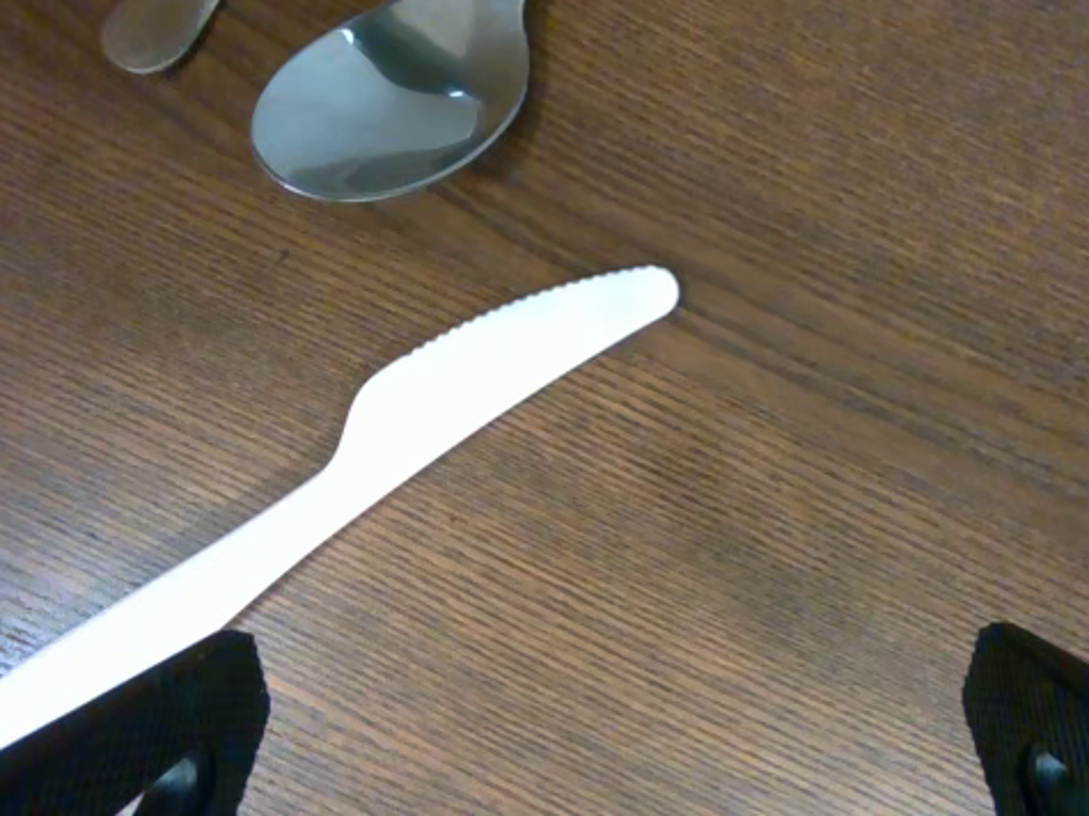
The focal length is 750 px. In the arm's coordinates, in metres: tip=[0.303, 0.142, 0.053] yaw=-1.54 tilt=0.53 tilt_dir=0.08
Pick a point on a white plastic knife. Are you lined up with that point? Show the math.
White plastic knife: at (468, 377)
Where the gripper would land: (625, 584)
Gap right in the image ~ -0.034 m
Gap up in the image ~ 0.044 m
Image right, in the arm's axes = (cos(yaw), sin(yaw)) = (cos(-1.54), sin(-1.54)) = (0.031, -1.000)
Image up, in the arm's axes = (-sin(yaw), cos(yaw)) = (1.000, 0.031)
Move = gap right * image right + gap up * image up = -0.034 * (0.031, -1.000) + 0.044 * (1.000, 0.031) = (0.043, 0.035) m
Target = tip + move = (0.303, 0.142) + (0.043, 0.035) = (0.346, 0.177) m
Distance to move = sqrt(0.043**2 + 0.035**2) = 0.055 m
Lined up (within 0.02 m)? 0.055 >= 0.02, so no
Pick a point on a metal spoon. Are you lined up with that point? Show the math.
Metal spoon: at (393, 102)
Where the gripper would land: (625, 584)
Gap right in the image ~ -0.047 m
Gap up in the image ~ 0.098 m
Image right, in the arm's axes = (cos(yaw), sin(yaw)) = (cos(-1.54), sin(-1.54)) = (0.031, -1.000)
Image up, in the arm's axes = (-sin(yaw), cos(yaw)) = (1.000, 0.031)
Move = gap right * image right + gap up * image up = -0.047 * (0.031, -1.000) + 0.098 * (1.000, 0.031) = (0.097, 0.050) m
Target = tip + move = (0.303, 0.142) + (0.097, 0.050) = (0.400, 0.192) m
Distance to move = sqrt(0.097**2 + 0.050**2) = 0.109 m
Lined up (within 0.02 m)? 0.109 >= 0.02, so no
